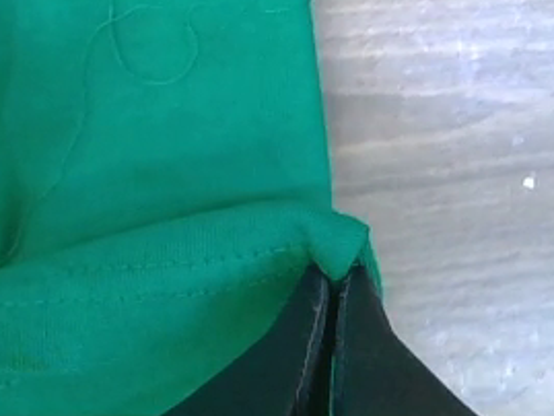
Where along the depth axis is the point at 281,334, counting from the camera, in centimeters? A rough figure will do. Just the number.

11

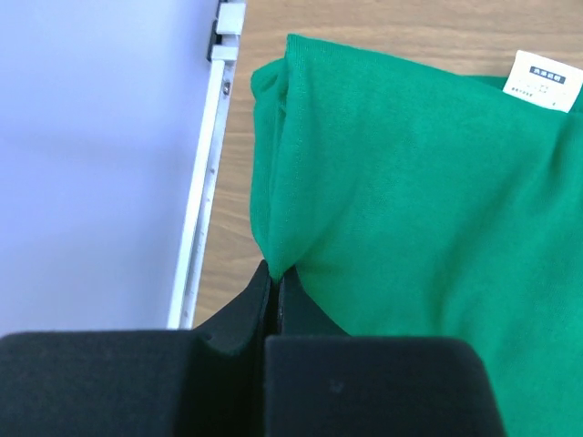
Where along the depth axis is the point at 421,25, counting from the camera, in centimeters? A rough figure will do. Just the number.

18

